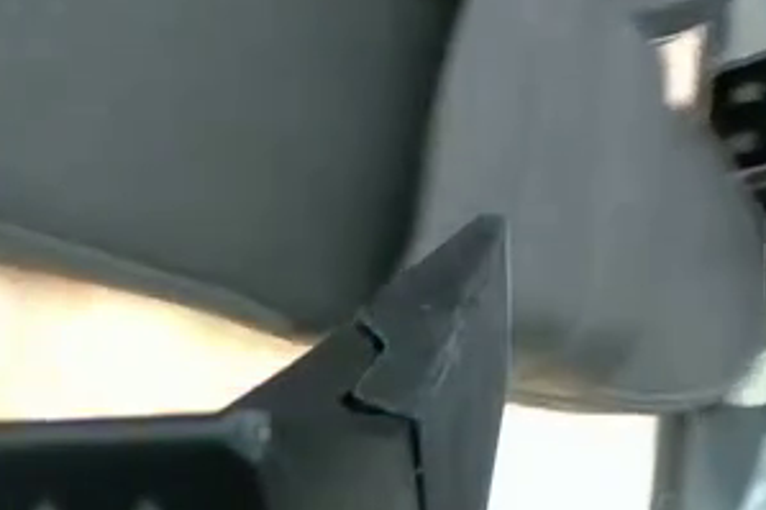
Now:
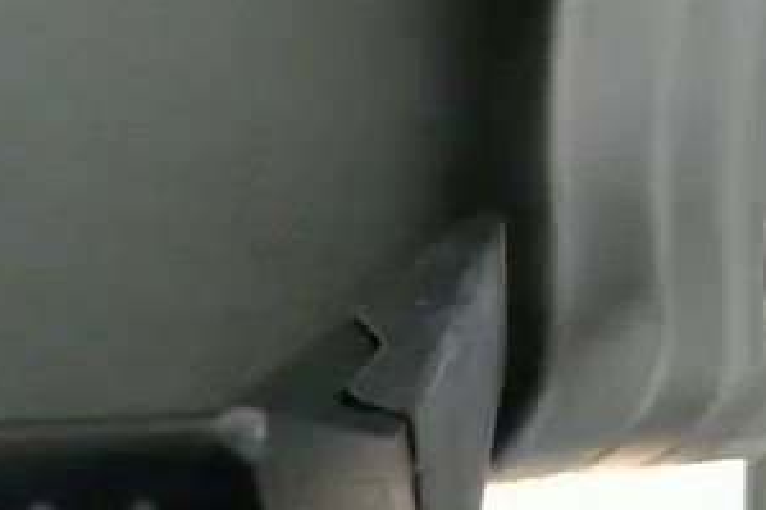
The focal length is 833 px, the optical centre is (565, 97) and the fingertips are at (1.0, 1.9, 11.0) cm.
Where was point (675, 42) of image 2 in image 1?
[582, 89]
